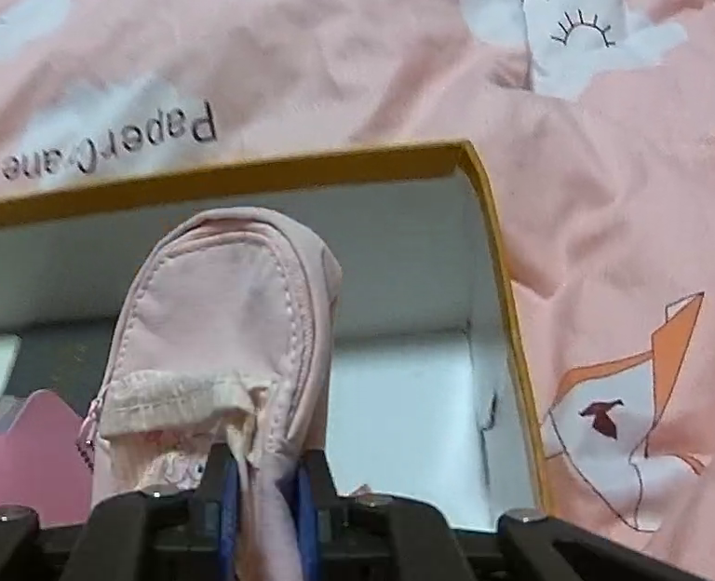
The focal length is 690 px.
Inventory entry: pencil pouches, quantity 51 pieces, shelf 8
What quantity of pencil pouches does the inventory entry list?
51 pieces
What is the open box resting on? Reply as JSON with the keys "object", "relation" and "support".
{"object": "open box", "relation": "on", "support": "pink printed fabric"}
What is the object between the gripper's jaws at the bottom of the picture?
A pink zip pouch
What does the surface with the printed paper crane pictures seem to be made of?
Fabric
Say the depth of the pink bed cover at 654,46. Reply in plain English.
Relative to the camera, the pink bed cover at 654,46 sits at a depth of 0.453 m.
